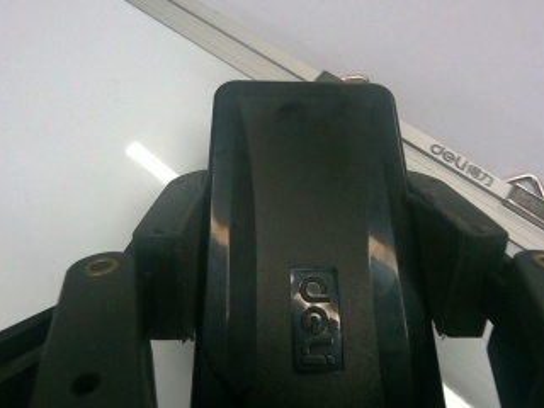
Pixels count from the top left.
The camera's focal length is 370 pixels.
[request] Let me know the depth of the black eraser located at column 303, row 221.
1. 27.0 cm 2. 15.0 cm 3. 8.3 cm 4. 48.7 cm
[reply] 3
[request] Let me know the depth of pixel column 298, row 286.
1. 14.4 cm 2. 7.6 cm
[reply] 2
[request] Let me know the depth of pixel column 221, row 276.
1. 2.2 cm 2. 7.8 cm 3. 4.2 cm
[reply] 2
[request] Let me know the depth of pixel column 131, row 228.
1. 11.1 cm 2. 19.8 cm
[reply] 1
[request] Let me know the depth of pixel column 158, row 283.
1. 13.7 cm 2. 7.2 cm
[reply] 2
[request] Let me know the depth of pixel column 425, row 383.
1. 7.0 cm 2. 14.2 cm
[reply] 1
